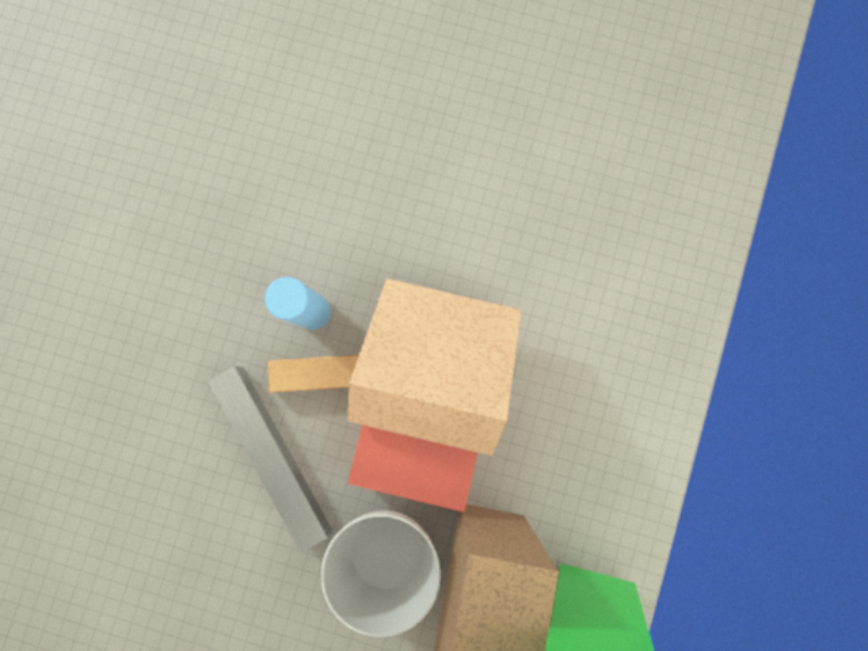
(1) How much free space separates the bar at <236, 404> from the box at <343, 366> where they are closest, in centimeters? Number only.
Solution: 1.0
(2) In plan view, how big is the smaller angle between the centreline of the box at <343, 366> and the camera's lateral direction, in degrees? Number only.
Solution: 4
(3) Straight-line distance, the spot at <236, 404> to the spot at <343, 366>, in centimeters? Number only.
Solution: 7.2
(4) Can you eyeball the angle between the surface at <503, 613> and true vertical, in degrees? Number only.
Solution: 90
